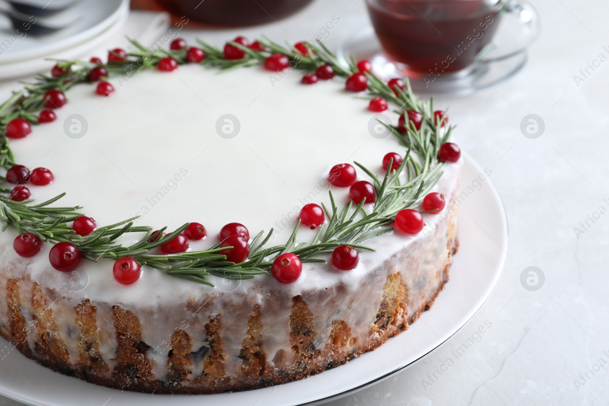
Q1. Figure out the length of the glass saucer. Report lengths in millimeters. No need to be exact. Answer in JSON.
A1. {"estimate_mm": 135}

